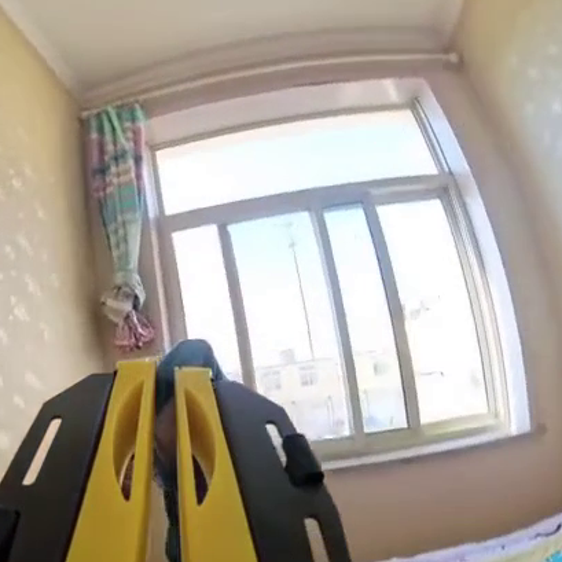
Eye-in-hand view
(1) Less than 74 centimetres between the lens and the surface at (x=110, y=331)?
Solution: no
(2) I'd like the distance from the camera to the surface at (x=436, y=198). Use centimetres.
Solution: Estimated at 229.1 centimetres.
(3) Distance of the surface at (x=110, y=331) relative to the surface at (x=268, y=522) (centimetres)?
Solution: Looks like 183.5 centimetres.
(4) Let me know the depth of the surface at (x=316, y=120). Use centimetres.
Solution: 238.9 centimetres.
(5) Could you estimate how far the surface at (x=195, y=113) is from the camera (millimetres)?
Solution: The surface at (x=195, y=113) sits about 2171 millimetres away.
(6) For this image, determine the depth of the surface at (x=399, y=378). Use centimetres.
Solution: About 196.5 centimetres from the camera.
